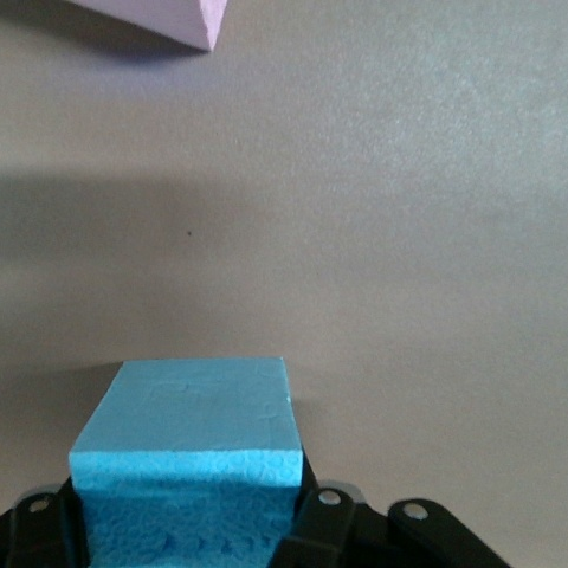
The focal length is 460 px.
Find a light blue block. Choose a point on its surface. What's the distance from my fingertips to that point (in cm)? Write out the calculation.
Where the fingertips would meet: pixel (198, 452), depth ≈ 16.4 cm
Light blue block: pixel (185, 460), depth ≈ 11.3 cm
Forward = object depth − fingertip depth = 11.3 − 16.4 = -5.1 cm
Right of the fingertips ≈ 0.0 cm
Down from the fingertips ≈ -1.7 cm
Distance = √(forward² + right² + down²) = √((-5.1)² + 0.0² + (-1.7)²) = 5.4 cm
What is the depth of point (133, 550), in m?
0.12
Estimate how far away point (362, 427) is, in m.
0.18
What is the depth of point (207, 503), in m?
0.12
